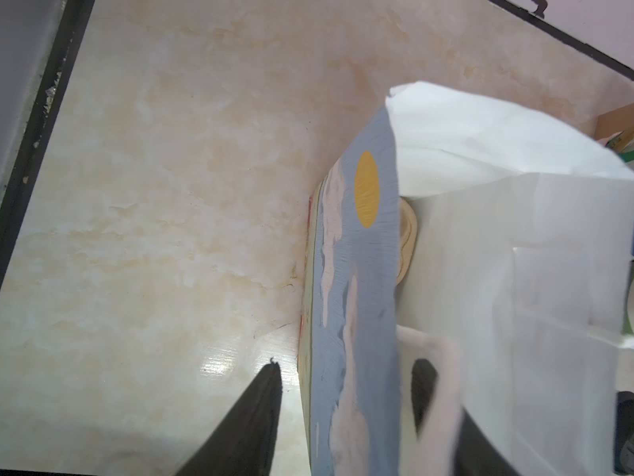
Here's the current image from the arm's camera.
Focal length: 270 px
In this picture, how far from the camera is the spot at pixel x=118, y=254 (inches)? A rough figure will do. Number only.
13
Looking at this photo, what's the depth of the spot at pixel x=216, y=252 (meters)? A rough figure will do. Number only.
0.34
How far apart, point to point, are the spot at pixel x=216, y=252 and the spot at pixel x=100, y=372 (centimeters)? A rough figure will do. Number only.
17
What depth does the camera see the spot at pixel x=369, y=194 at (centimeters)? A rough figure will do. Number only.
10
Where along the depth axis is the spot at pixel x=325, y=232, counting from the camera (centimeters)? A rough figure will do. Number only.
17
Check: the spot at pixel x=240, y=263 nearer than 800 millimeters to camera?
yes
